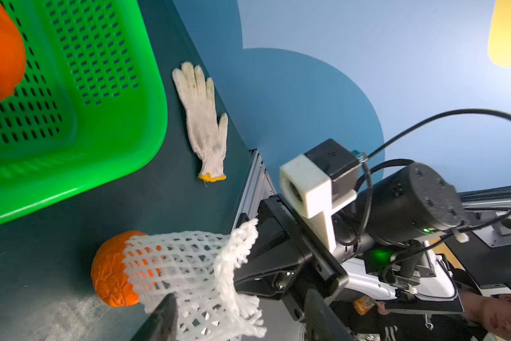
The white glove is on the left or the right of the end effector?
left

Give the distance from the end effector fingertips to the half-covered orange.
approximately 15.8 cm

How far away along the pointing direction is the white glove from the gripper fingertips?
approximately 33.7 cm

